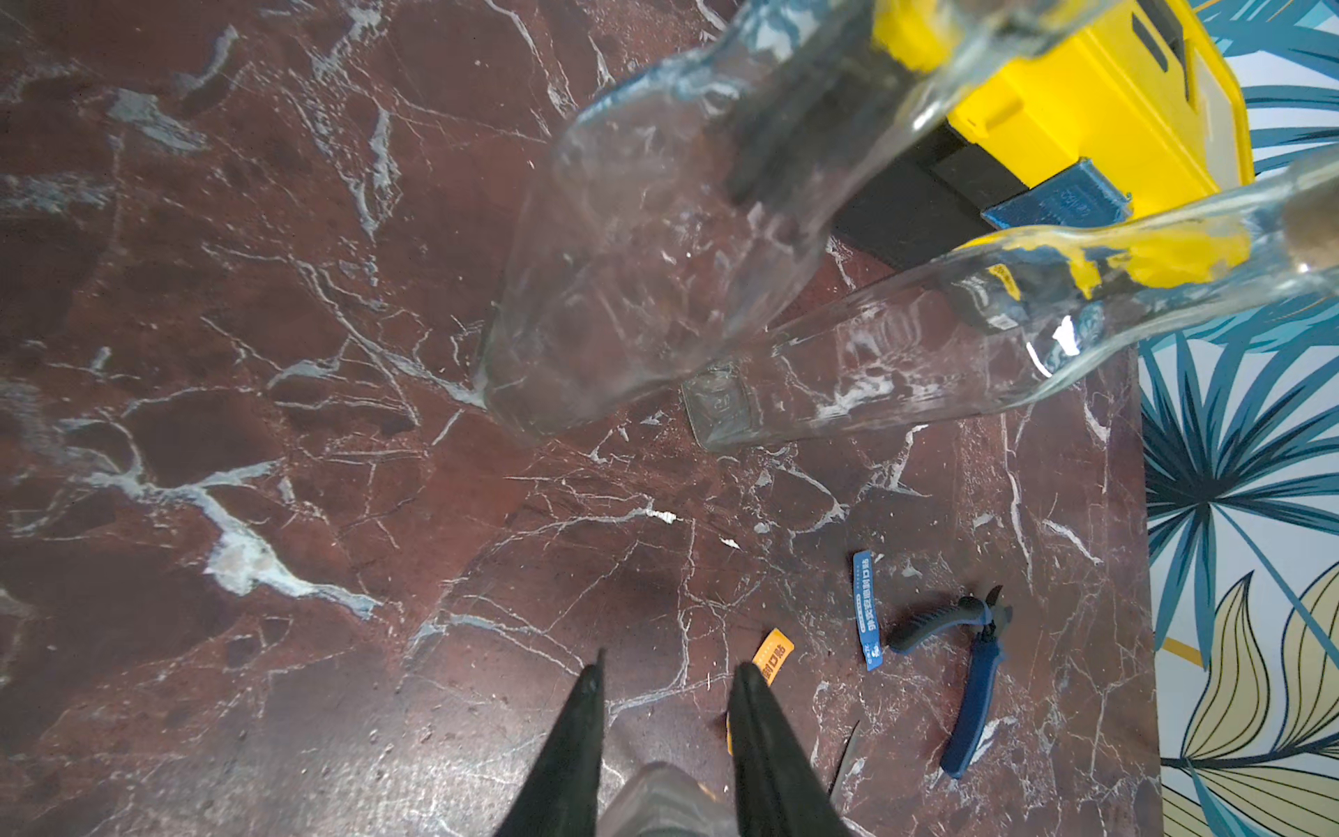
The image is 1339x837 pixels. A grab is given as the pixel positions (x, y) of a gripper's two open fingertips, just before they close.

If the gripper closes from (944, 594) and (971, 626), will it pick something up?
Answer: No

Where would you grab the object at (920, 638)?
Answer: [[918, 587], [948, 641]]

